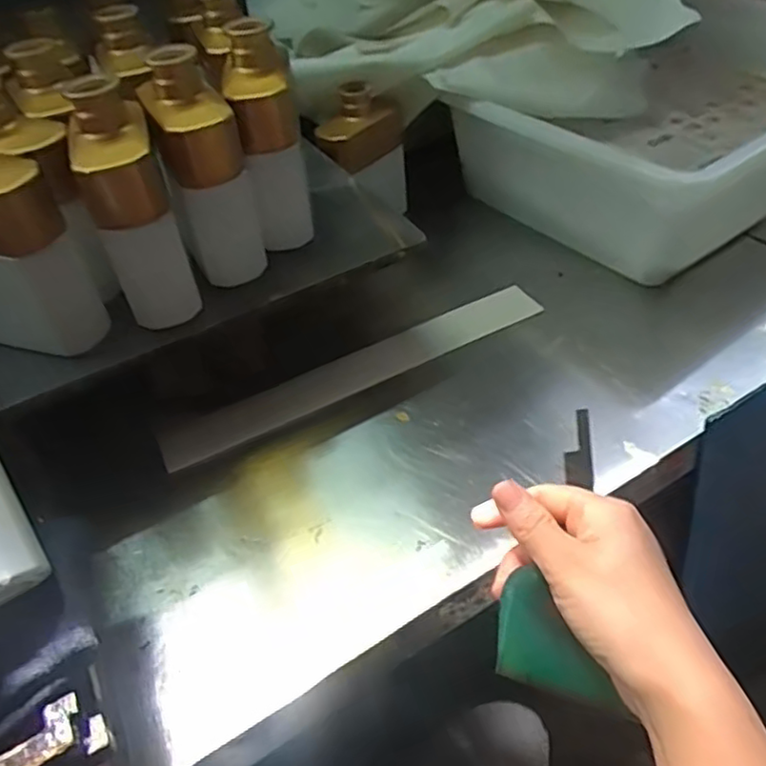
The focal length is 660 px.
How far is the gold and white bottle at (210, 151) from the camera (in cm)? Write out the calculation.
Opposite edges: (164, 45), (247, 283)
Physical size ≈ 18.8 cm
Size in the image = √((247 − 164)² + (283 − 45)²) = 252 px
Depth = focal length × physical size / size in the image = 660 × 18.8 / 252 = 49.2 cm
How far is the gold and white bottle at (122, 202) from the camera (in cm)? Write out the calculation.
Opposite edges: (86, 75), (165, 328)
Physical size ≈ 18.3 cm
Size in the image = √((165 − 86)² + (328 − 75)²) = 265 px
Depth = focal length × physical size / size in the image = 660 × 18.3 / 265 = 45.6 cm
